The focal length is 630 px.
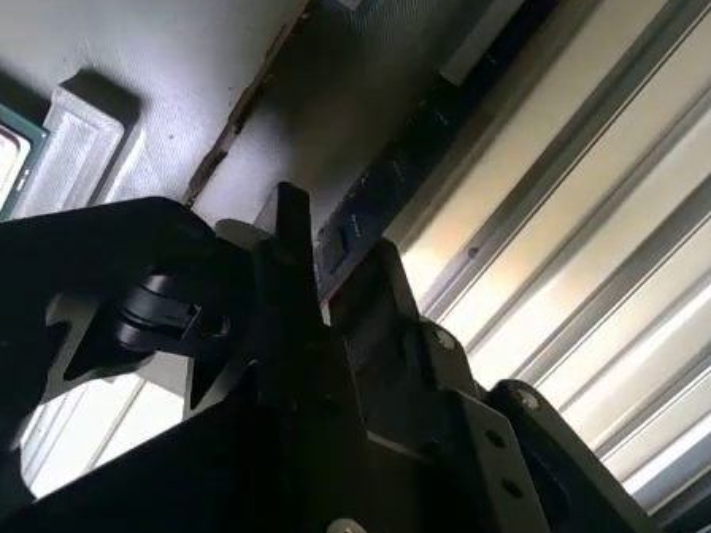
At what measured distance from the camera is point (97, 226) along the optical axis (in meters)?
0.10

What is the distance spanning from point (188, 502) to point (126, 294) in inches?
1.58

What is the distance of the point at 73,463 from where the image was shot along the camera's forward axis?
212mm

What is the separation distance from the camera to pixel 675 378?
7.92 inches

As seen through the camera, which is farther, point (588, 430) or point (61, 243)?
point (588, 430)

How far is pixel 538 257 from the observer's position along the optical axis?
0.18 meters

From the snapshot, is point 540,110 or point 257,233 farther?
point 540,110

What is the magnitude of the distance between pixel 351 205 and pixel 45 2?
8.5 centimetres

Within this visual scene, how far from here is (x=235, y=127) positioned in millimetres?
150

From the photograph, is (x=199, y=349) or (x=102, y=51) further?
(x=102, y=51)

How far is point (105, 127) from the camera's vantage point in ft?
0.46

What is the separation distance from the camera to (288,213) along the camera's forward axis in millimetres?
127

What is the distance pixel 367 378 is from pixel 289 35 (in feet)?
0.26

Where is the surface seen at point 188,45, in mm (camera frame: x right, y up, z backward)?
(-38, 51, -141)

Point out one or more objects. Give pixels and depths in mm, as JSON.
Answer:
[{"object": "straddled ram", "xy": [432, 153], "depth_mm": 135}]

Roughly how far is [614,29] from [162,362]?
0.479ft

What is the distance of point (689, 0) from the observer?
149 mm

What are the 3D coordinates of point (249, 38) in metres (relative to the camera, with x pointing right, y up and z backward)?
(-0.024, 0.052, -0.140)
